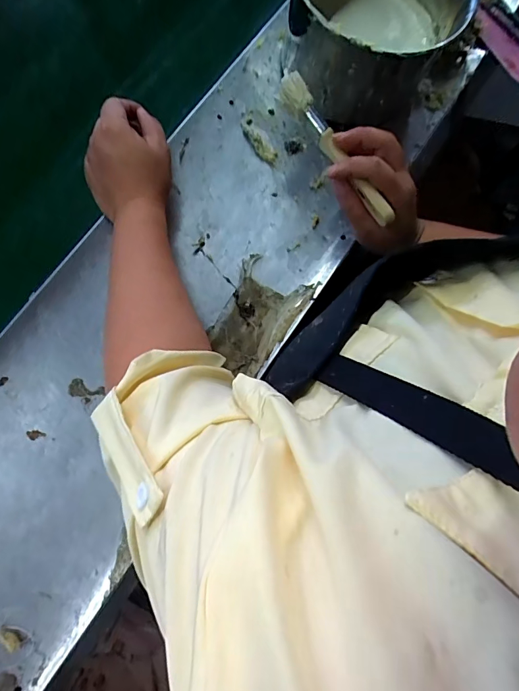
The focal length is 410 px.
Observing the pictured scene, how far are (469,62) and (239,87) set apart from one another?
26.9 centimetres

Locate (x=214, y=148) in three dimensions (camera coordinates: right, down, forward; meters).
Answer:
(-0.050, -0.217, 0.451)

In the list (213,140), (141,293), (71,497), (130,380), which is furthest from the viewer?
(213,140)

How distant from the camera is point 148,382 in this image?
261 mm

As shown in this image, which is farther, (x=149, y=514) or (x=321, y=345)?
(x=321, y=345)

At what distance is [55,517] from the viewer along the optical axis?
0.38m

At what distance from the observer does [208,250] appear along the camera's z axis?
1.426 feet

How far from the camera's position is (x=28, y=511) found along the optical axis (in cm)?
37.7

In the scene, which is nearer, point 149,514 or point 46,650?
point 149,514

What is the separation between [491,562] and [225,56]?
0.68m

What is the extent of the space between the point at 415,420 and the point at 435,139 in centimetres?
41.7

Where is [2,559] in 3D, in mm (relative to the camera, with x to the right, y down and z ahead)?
(-232, 193, 369)

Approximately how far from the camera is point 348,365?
22.9 centimetres

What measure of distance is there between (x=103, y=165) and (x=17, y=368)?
0.678 feet

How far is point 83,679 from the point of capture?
688 millimetres

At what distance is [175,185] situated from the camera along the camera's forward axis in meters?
0.43

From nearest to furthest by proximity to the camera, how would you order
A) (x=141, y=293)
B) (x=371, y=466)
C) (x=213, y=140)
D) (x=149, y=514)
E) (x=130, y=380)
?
(x=371, y=466), (x=149, y=514), (x=130, y=380), (x=141, y=293), (x=213, y=140)

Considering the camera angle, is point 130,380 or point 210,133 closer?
point 130,380

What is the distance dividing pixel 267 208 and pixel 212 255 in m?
0.08

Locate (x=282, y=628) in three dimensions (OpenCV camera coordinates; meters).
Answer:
(0.007, 0.083, 0.119)

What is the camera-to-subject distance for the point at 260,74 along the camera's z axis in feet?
1.53

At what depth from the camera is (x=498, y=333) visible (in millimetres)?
218

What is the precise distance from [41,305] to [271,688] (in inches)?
15.14
